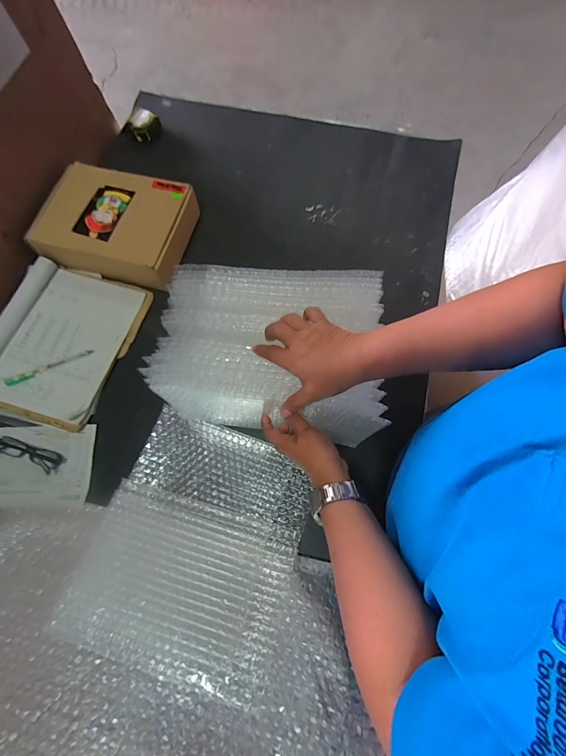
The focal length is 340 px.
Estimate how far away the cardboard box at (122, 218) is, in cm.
67.0
